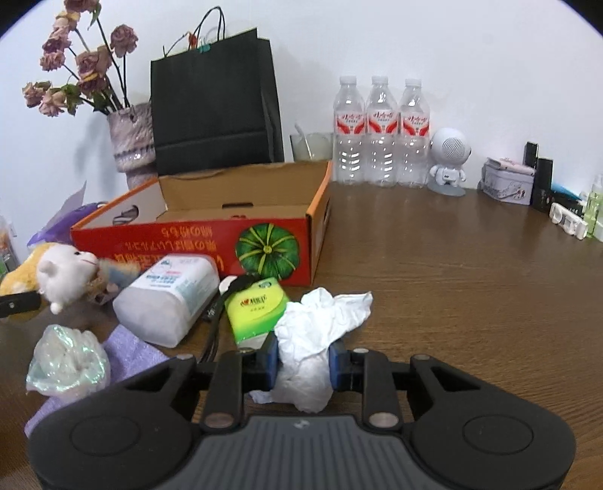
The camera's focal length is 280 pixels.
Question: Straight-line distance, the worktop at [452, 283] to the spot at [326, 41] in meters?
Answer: 0.528 metres

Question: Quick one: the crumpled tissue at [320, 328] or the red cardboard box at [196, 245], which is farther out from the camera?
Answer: the red cardboard box

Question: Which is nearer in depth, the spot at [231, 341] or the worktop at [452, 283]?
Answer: the spot at [231, 341]

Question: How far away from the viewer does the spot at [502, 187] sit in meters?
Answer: 0.450 metres

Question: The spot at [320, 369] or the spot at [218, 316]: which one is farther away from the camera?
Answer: the spot at [218, 316]

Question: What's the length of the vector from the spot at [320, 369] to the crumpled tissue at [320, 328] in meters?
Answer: 0.022 metres

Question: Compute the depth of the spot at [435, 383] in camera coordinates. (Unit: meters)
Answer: 0.069 metres

